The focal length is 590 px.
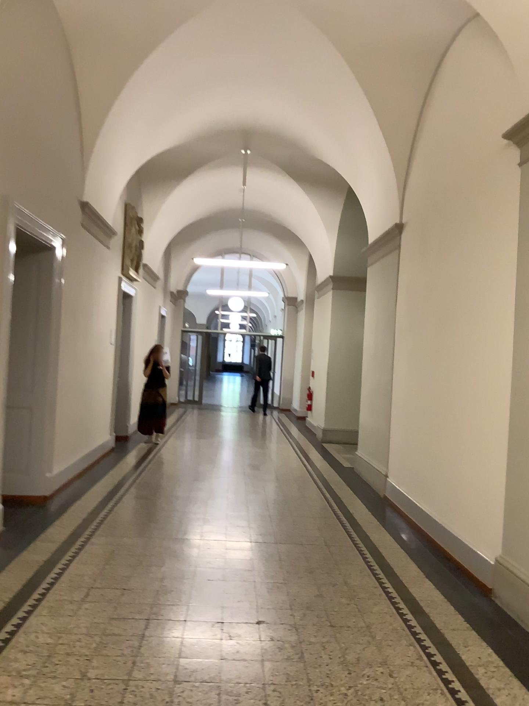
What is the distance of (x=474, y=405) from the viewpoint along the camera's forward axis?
432cm

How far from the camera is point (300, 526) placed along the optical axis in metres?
4.99

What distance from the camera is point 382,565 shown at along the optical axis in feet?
13.8

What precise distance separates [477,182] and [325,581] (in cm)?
308

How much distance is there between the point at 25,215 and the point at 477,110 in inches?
140

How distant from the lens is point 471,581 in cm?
403

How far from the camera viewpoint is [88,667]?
8.74ft

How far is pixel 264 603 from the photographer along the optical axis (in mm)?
3453

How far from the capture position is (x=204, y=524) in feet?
16.1

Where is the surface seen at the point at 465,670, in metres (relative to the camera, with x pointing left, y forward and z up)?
(-0.97, 2.84, -1.54)

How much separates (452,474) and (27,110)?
433 centimetres

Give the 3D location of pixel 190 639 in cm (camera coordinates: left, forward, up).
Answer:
(38, 298, -146)

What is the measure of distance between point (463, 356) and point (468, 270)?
26.2 inches

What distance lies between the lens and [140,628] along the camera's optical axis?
3.06 metres

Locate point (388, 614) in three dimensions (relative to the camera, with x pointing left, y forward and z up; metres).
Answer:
(-0.71, 3.40, -1.53)

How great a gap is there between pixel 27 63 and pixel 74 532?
361 cm

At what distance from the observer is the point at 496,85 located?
4.16m

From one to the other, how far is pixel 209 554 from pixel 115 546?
690mm
